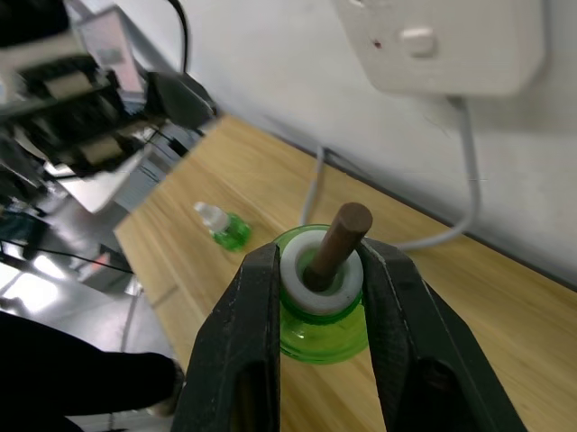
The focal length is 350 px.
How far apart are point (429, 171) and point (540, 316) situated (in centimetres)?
15.7

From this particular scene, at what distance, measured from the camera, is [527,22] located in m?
0.143

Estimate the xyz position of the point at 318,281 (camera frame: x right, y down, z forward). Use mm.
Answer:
(7, 16, 88)

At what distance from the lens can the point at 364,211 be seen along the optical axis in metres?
0.071

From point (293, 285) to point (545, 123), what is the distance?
206 mm

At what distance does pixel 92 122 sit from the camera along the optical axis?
191 mm

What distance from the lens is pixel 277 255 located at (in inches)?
3.58

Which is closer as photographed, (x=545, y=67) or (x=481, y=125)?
(x=545, y=67)

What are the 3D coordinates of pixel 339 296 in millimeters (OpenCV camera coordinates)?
(12, 20, 88)

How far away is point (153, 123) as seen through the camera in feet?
0.698

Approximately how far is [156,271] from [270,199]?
0.660 feet

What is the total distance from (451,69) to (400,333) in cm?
16.0

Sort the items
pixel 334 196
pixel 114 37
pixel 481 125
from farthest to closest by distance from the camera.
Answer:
pixel 114 37 → pixel 334 196 → pixel 481 125

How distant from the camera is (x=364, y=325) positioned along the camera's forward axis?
0.315 ft

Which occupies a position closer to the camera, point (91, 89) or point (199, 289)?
point (91, 89)

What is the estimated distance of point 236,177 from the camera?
0.545 meters

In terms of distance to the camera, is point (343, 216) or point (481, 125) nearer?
point (343, 216)

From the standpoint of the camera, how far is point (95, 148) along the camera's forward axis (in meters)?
0.198

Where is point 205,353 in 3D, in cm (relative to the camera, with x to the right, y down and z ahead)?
(-1.5, 2.4, 6.3)

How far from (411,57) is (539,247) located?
23.3 centimetres

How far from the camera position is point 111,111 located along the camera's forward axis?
0.195 meters

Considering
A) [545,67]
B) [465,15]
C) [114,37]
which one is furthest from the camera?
[114,37]

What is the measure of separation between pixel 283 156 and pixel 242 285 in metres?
0.457
